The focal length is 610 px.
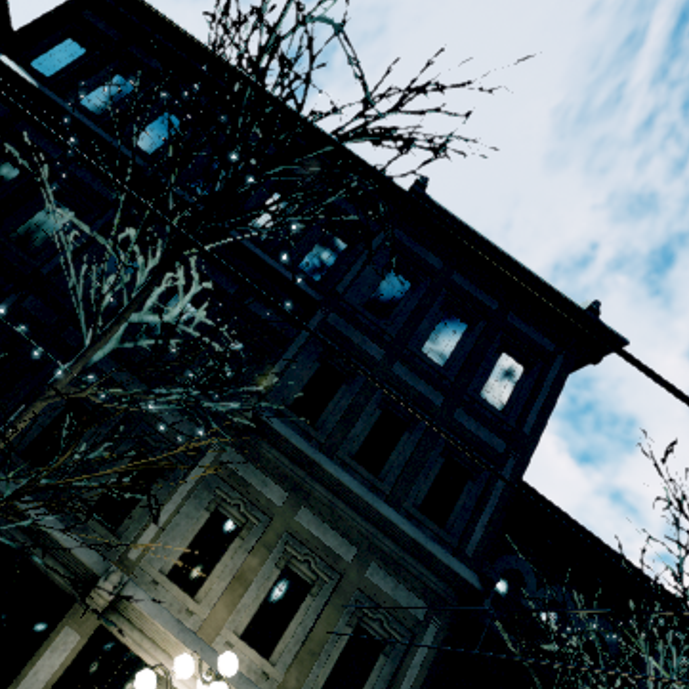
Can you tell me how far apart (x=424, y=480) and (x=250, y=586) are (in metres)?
4.04

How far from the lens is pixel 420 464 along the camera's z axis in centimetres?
1276

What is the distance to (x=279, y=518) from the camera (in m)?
11.4

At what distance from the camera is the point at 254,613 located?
10897 mm

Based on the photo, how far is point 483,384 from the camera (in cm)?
1417

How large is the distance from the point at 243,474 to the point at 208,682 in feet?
16.0

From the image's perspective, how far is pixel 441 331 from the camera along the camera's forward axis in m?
14.4

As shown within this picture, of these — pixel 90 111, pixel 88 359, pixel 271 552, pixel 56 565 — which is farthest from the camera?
pixel 90 111

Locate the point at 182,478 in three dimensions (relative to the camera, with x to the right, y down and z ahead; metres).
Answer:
(-2.97, 2.39, 11.07)

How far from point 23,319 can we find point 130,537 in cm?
463

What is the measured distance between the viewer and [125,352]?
12.0 m

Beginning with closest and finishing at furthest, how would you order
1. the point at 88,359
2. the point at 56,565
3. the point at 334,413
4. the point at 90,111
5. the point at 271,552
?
the point at 88,359
the point at 56,565
the point at 271,552
the point at 334,413
the point at 90,111

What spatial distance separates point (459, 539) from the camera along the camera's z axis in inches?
498

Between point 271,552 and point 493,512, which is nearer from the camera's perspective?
point 271,552

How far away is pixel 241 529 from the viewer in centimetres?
1131

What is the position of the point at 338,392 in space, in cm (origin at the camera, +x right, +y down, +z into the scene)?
(-17, 96, 1292)

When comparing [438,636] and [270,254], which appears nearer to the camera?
[438,636]

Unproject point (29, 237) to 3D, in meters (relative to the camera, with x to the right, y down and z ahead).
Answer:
(-6.68, -2.26, 12.18)

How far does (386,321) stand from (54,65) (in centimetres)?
1024

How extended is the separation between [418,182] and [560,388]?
19.1ft

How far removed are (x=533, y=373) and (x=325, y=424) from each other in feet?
17.4

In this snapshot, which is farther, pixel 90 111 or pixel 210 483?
pixel 90 111

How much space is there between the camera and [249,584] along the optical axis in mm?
10842
